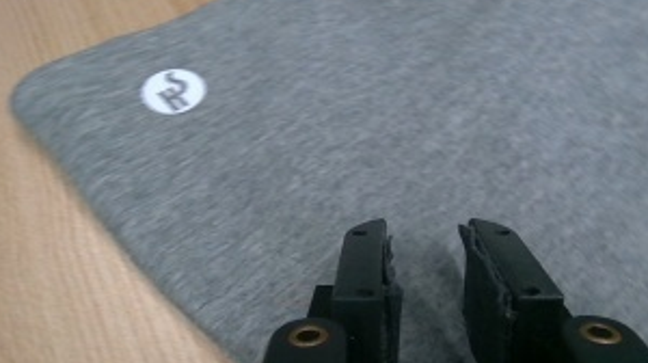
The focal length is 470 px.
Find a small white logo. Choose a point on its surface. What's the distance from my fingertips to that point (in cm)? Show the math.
Where the fingertips would meet: pixel (425, 254), depth ≈ 11.2 cm
Small white logo: pixel (176, 89), depth ≈ 14.3 cm
Forward = object depth − fingertip depth = 14.3 − 11.2 = 3.1 cm
Right of the fingertips ≈ -7.3 cm
Down from the fingertips ≈ -4.8 cm
Total distance = √(forward² + right² + down²) = √(3.1² + (-7.3)² + (-4.8)²) = 9.3 cm
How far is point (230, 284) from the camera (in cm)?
11.5
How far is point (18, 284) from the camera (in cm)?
11.7
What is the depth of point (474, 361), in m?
0.092
